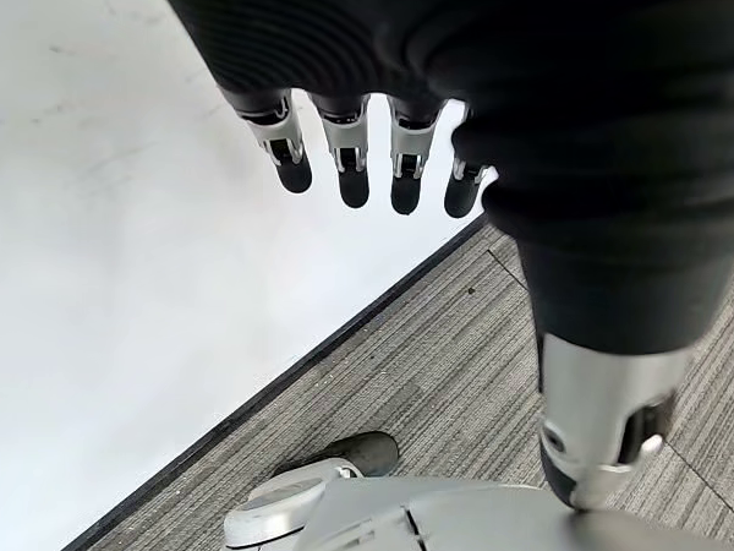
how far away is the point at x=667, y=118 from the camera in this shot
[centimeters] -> ~4.1 centimeters
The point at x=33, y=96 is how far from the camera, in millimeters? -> ~189 millimeters
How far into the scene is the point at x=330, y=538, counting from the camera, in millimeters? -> ~128 millimeters
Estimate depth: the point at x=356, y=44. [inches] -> ~2.8 inches
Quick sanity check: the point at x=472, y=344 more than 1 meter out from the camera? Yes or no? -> No
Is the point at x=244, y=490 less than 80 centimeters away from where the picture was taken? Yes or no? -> Yes
